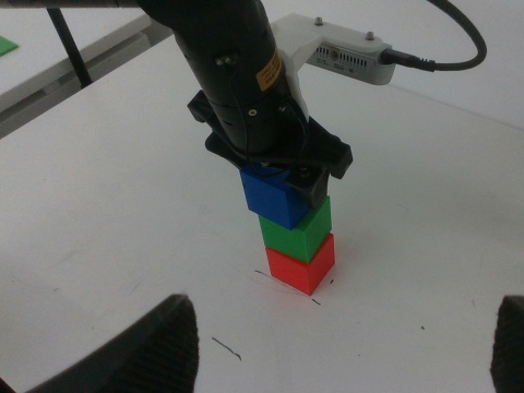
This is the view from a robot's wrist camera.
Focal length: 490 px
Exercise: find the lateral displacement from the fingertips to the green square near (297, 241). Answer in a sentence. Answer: Relative to the jaws, the side-to-side position of the green square near (297, 241) is 30 millimetres left.
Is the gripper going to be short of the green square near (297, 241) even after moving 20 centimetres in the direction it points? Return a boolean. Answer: True
